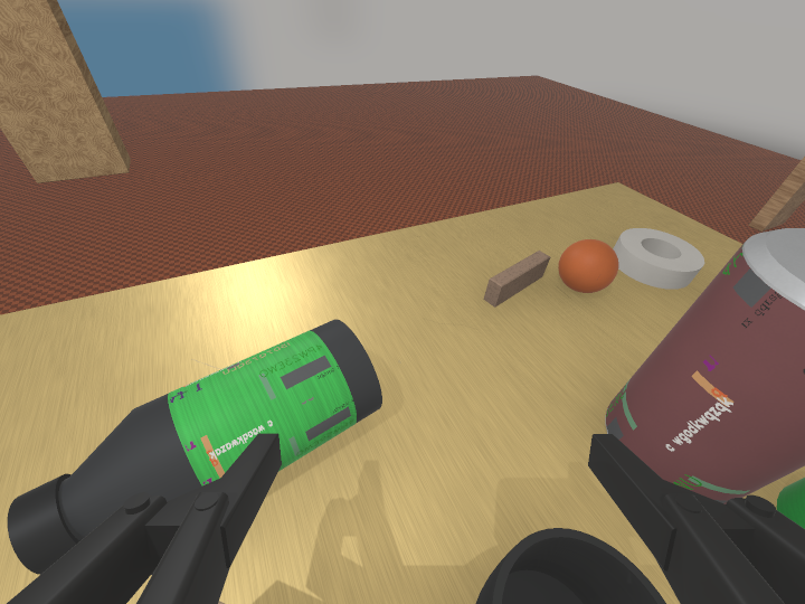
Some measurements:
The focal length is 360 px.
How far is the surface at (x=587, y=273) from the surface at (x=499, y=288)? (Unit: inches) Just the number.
3
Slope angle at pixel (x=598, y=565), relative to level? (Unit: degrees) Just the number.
89
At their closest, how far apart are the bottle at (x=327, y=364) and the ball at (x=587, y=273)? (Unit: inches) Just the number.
7
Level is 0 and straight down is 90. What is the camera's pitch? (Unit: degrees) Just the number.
43
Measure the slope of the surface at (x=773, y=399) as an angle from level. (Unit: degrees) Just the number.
90
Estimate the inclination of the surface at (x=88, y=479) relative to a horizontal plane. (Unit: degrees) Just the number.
28
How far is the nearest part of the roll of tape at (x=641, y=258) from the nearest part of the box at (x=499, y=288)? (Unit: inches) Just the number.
3
